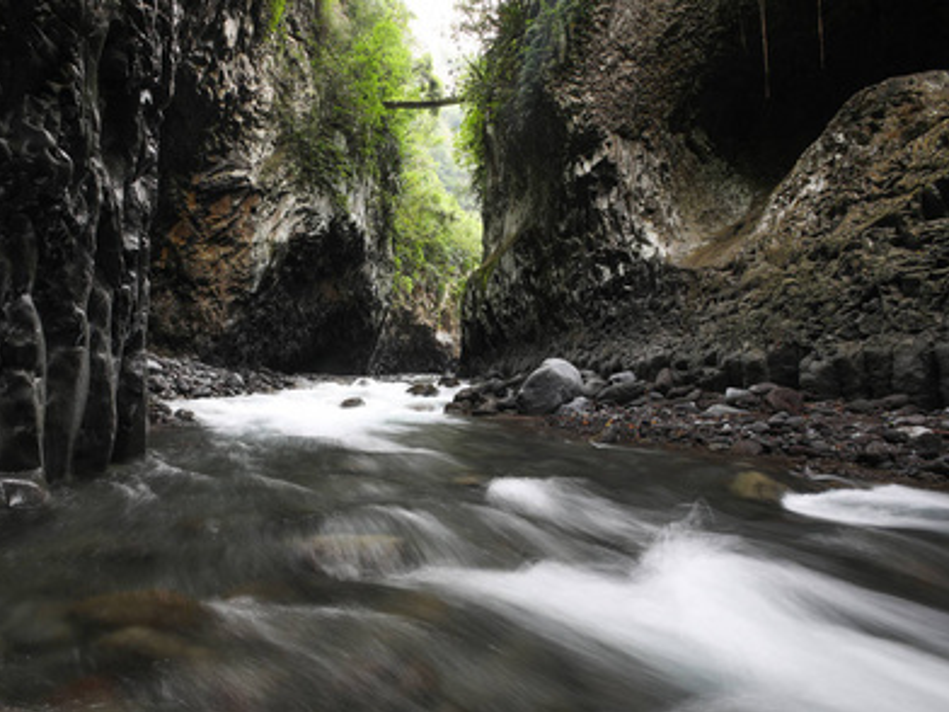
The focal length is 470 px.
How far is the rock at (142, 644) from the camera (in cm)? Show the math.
Opposite edges: (92, 648), (206, 648)
Physical size: about 32.0 cm
Apparent size = 206 - 92 = 114 px
Depth = focal length * physical size / apparent size = 470 * 32.0 / 114 = 131.9 cm
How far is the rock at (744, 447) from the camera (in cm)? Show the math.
Opposite edges: (730, 447), (763, 447)
Physical size: about 26.3 cm
Apparent size = 763 - 730 = 33 px
Depth = focal length * physical size / apparent size = 470 * 26.3 / 33 = 374.6 cm
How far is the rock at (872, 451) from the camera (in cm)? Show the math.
Opposite edges: (857, 453), (894, 452)
Physical size: about 25.5 cm
Apparent size = sqrt((894 - 857)^2 + (453 - 452)^2) = 37 px
Depth = focal length * physical size / apparent size = 470 * 25.5 / 37 = 323.9 cm
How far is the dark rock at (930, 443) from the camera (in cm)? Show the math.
Opposite edges: (912, 446), (944, 446)
Physical size: about 21.4 cm
Apparent size = 944 - 912 = 32 px
Depth = focal length * physical size / apparent size = 470 * 21.4 / 32 = 314.3 cm
